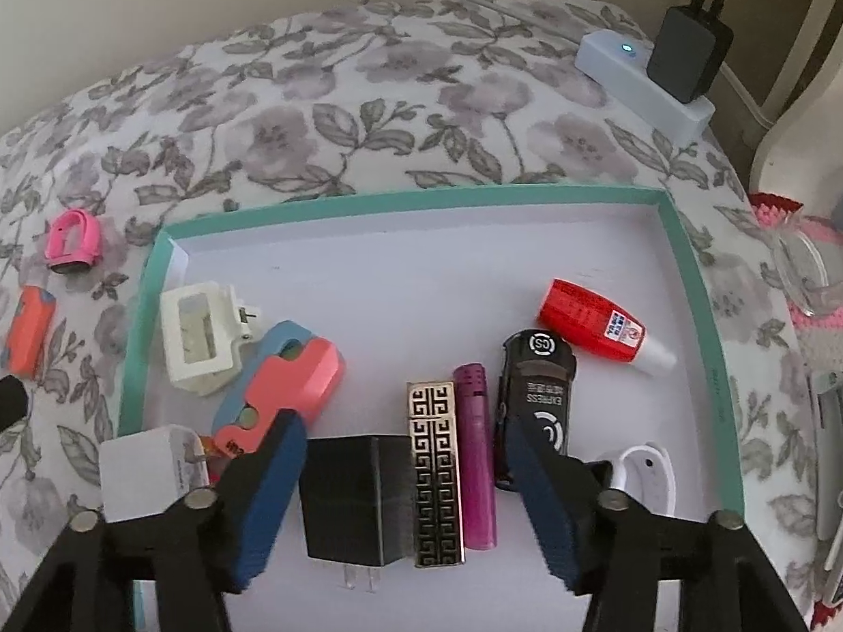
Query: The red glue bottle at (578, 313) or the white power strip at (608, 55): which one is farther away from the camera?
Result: The white power strip
